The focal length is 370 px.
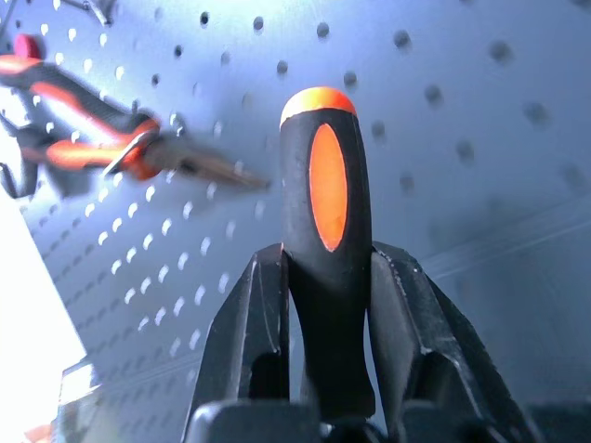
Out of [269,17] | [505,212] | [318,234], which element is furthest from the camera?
[269,17]

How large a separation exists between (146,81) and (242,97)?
2.49 inches

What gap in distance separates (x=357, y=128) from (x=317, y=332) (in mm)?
51

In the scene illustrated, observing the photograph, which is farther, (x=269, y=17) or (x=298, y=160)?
(x=269, y=17)

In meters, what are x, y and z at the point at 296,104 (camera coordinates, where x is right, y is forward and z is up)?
(0.000, 0.092, 0.029)

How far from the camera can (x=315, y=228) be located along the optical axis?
8.5cm

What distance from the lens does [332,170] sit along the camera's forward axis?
0.281 ft

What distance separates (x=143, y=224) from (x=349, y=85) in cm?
14.2

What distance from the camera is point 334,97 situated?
0.091 metres

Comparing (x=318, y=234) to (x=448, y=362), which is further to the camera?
(x=318, y=234)

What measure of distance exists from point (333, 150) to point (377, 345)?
0.147 feet

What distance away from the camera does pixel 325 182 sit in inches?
3.36

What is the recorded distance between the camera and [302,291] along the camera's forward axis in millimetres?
88

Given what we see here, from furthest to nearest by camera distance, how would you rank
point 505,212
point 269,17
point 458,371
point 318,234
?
1. point 269,17
2. point 505,212
3. point 318,234
4. point 458,371

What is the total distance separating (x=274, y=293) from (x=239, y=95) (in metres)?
0.124

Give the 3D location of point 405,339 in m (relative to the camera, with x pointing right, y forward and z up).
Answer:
(0.020, 0.066, -0.021)

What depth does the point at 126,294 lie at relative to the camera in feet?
0.780

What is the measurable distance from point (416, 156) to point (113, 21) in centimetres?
17.9

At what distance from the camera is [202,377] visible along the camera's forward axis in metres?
0.061

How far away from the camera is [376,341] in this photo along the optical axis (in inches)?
3.16

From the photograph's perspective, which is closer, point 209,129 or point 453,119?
point 453,119

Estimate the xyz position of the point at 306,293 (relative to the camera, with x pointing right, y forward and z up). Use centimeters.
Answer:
(0.2, 8.8, -1.7)

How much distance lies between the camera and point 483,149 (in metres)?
0.132
